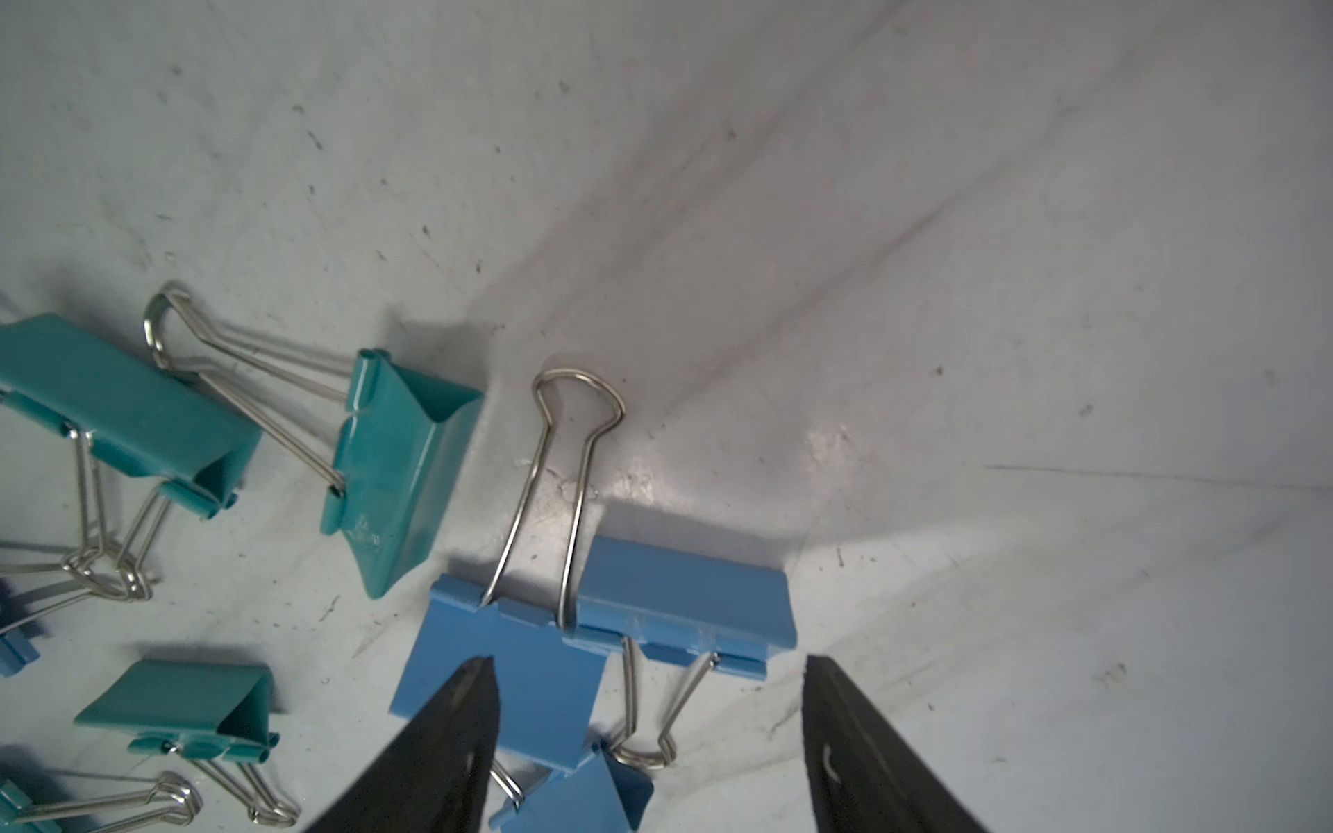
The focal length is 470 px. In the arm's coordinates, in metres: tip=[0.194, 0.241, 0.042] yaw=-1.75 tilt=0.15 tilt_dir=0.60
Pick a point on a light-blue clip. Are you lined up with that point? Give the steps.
Light-blue clip: at (684, 598)
Spot straight below the gripper: (658, 633)
Gap right in the image ≈ 0.006 m
Gap up in the image ≈ 0.007 m
Image right, in the arm's axes = (cos(yaw), sin(yaw)) = (cos(-1.75), sin(-1.75)) = (-0.178, -0.984)
Image up, in the arm's axes = (-sin(yaw), cos(yaw)) = (0.984, -0.178)
Move = gap right × image right + gap up × image up = 0.006 × (-0.178, -0.984) + 0.007 × (0.984, -0.178) = (0.006, -0.007) m
Goal = tip + move = (0.194, 0.241) + (0.006, -0.007) = (0.200, 0.234) m
Distance to move = √(0.006² + (-0.007)²) = 0.009 m
Lined up (within 0.02 m)? 0.009 < 0.02, so yes
